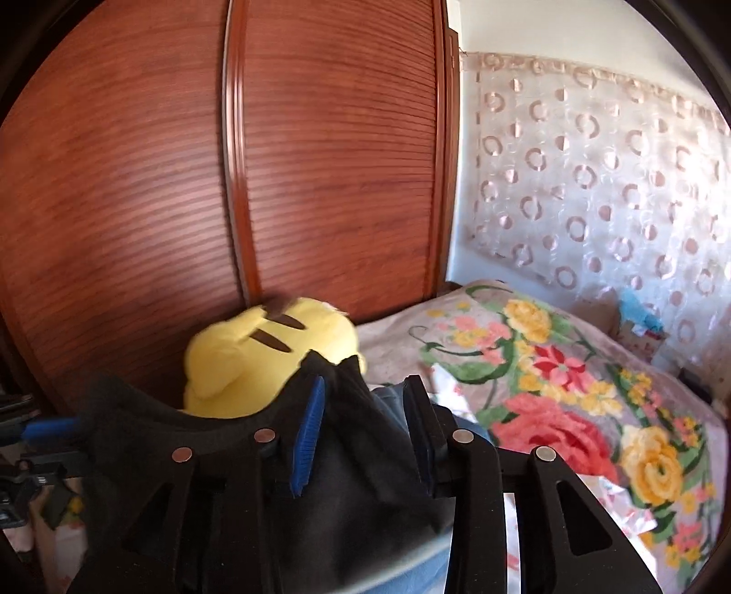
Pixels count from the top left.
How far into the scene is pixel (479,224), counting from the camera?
approx. 189 centimetres
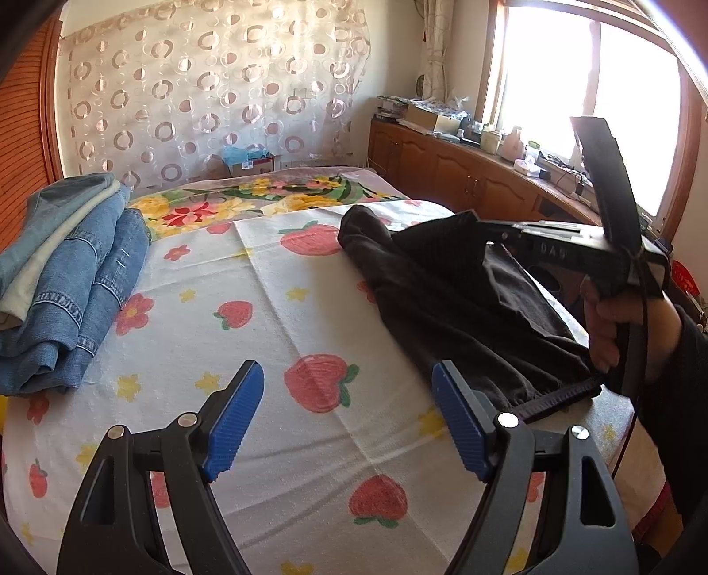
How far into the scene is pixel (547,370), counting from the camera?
approx. 21 centimetres
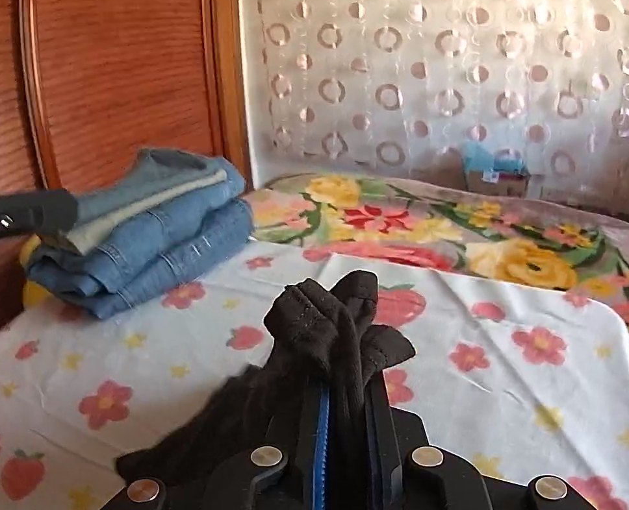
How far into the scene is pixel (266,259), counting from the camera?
approx. 55 centimetres
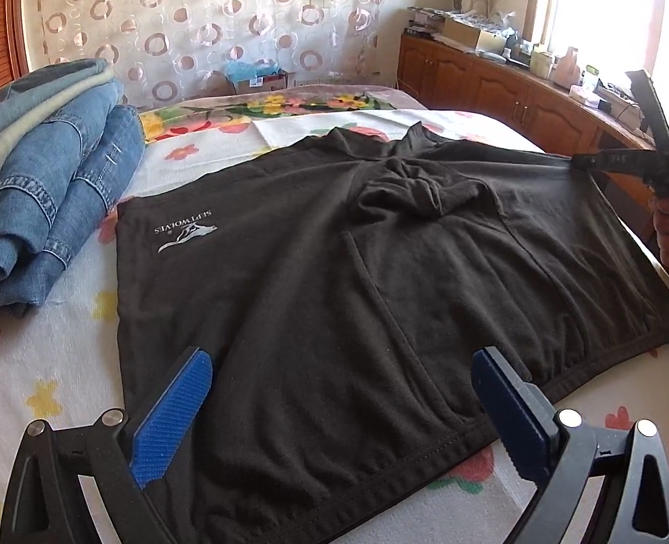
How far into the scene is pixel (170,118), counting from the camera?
approx. 100 centimetres
